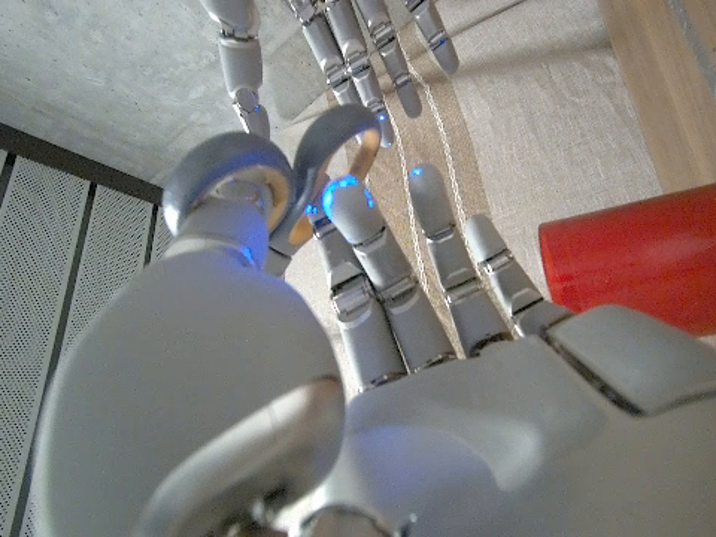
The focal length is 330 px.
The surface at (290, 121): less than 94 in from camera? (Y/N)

Y.

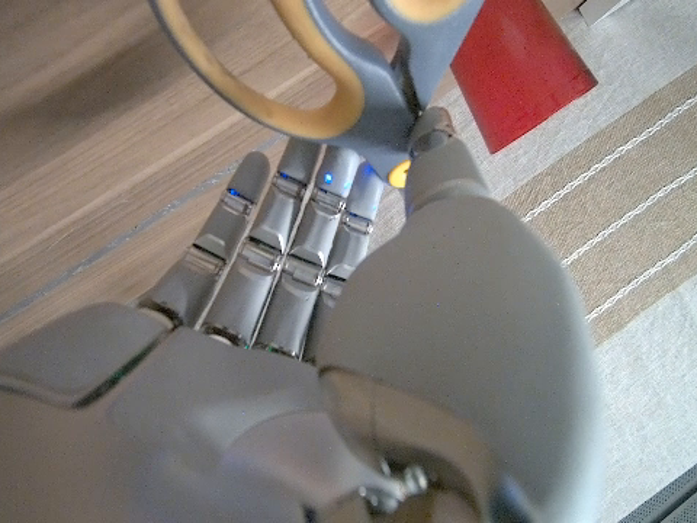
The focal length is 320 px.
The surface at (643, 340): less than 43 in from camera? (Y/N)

Y.

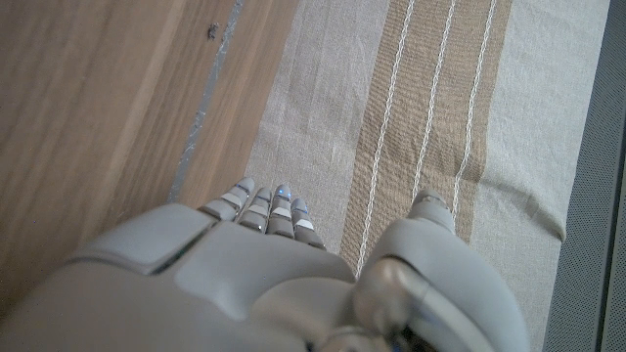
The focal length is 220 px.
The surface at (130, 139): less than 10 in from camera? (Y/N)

Y.

